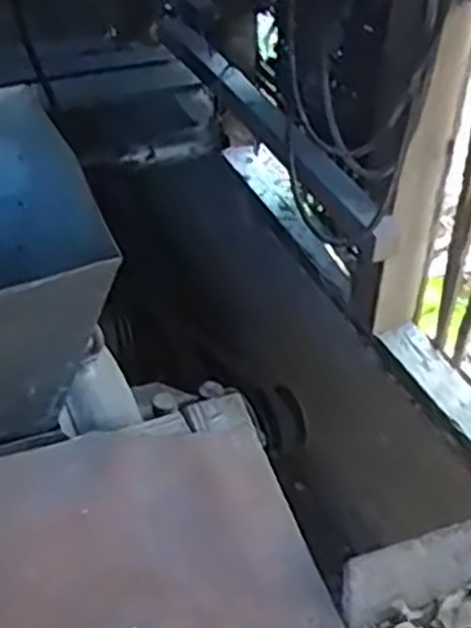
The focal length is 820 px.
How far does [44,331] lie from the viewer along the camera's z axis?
0.556m

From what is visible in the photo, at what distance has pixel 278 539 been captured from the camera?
65.1cm

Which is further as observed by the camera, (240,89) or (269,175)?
(269,175)

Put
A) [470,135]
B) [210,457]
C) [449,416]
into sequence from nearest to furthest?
[210,457]
[470,135]
[449,416]

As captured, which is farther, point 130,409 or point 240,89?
point 240,89

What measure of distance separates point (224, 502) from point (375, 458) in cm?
85.5

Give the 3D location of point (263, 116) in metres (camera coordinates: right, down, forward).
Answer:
(0.051, -0.372, 1.574)

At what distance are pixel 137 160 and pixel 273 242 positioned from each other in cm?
34.4

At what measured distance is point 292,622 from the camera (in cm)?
61.5

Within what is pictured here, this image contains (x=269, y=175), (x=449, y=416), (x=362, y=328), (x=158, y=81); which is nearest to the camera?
(x=449, y=416)

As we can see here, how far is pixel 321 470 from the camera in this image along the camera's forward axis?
1732 mm

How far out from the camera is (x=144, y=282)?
1816 mm

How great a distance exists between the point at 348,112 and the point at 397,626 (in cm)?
108.3

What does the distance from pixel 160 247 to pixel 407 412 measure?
665 millimetres

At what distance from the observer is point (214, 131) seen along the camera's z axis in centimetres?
171.1

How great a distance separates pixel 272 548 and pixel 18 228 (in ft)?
1.184

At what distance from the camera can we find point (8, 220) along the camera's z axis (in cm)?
73.5

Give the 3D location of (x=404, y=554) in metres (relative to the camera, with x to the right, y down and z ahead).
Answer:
(0.130, 0.185, 0.626)

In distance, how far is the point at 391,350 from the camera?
4.670ft

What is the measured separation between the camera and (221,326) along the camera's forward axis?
6.194ft

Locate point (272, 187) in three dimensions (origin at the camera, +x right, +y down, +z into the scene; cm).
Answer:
(7.7, -27.0, 177.7)

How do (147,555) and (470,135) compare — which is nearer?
(147,555)

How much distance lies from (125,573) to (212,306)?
4.164ft
